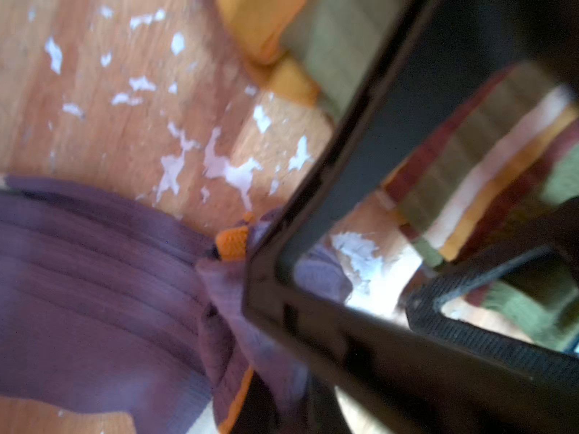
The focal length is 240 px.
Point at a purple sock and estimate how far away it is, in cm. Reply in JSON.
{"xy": [66, 281], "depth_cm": 10.7}
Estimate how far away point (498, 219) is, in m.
0.109
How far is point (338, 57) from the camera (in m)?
0.088
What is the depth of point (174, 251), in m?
0.109
